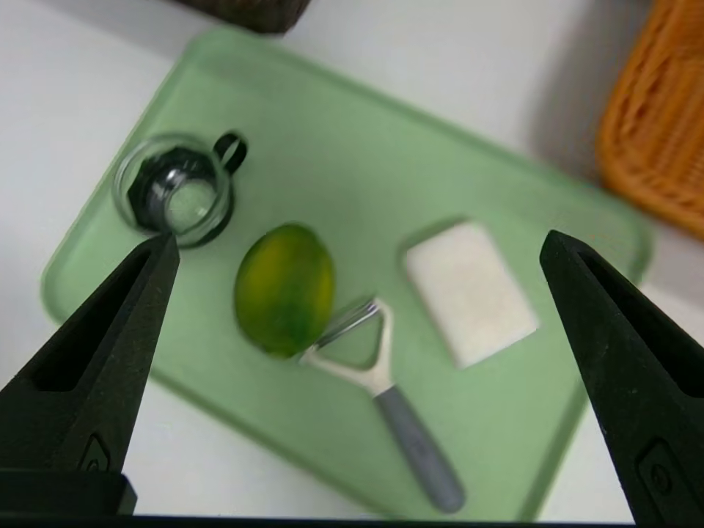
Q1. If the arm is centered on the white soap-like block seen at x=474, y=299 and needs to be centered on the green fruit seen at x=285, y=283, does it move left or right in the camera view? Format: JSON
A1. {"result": "left"}

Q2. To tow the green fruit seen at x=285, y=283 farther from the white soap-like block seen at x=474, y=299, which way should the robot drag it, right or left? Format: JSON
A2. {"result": "left"}

